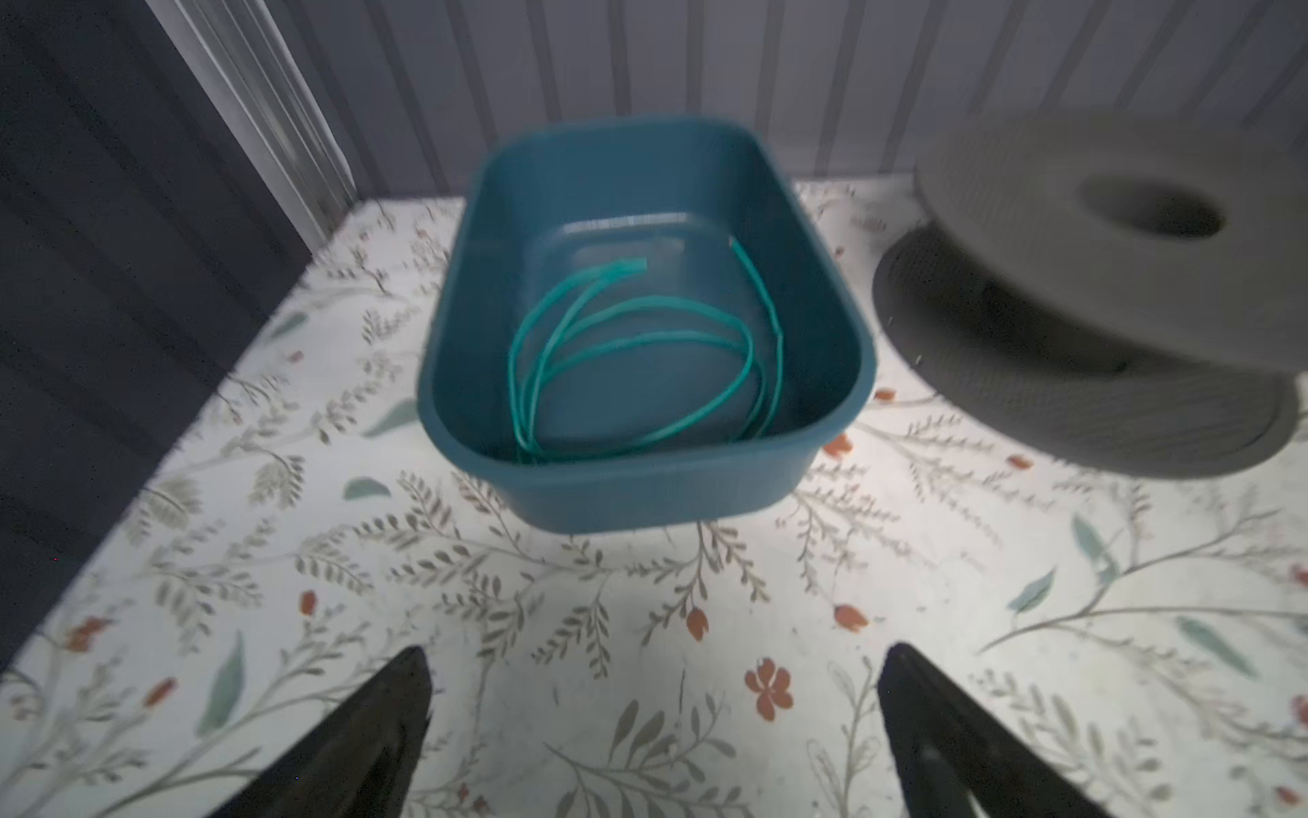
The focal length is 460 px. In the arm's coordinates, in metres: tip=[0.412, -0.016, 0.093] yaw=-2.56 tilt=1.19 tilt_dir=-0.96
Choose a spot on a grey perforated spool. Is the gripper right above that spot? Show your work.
Grey perforated spool: pixel (1151, 416)
Spot straight below the gripper: (664, 741)
Error right in the image ≈ 0.235 m
Error up in the image ≈ 0.117 m
Image right, in the arm's axes = (cos(yaw), sin(yaw)) = (cos(-2.56), sin(-2.56)) = (-0.836, -0.549)
Image up, in the arm's axes = (-sin(yaw), cos(yaw)) = (0.549, -0.836)
Move = error right · image right + error up · image up = 0.235 · (-0.836, -0.549) + 0.117 · (0.549, -0.836) = (-0.132, -0.227) m
New position = tip + move = (0.412, -0.016) + (-0.132, -0.227) = (0.280, -0.243) m
Length of the move = √((-0.132)² + (-0.227)²) = 0.263 m
Lined up (within 0.02 m)? 0.263 ≥ 0.02, so no
